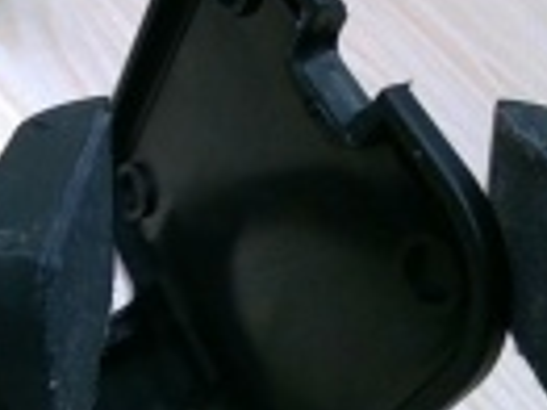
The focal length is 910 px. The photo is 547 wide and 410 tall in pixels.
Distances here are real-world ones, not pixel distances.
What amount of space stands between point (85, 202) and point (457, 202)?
0.118 ft

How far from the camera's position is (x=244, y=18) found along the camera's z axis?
0.11 meters

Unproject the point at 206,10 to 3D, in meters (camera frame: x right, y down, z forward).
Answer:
(-0.009, -0.026, 0.121)

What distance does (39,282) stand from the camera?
0.07 m

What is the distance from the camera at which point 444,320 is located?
0.308 feet

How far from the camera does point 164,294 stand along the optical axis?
15.9 centimetres

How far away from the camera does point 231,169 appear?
12.6 centimetres

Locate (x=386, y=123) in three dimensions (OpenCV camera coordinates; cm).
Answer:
(1.2, -0.9, 9.4)

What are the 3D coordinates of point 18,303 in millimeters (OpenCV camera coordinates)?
(-20, 8, 71)

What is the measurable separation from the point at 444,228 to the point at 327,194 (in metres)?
0.02

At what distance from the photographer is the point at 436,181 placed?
3.58 inches

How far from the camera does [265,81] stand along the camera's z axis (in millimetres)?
112

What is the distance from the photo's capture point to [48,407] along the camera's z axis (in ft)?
0.24

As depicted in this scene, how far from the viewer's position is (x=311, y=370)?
133mm

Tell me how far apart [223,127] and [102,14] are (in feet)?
0.74

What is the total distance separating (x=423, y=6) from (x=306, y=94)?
331mm

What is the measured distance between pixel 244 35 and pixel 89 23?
0.757ft
